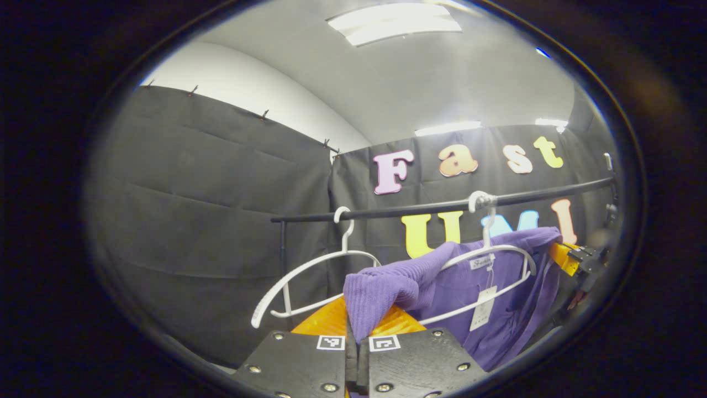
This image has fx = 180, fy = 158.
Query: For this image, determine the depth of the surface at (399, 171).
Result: ~1094 millimetres.
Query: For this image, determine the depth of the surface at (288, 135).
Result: ~1174 millimetres.
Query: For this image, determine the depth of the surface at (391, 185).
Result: ~1088 millimetres.
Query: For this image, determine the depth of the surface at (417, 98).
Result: ~1887 millimetres.
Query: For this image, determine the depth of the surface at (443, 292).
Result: ~190 millimetres.
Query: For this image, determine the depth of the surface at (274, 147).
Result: ~1055 millimetres.
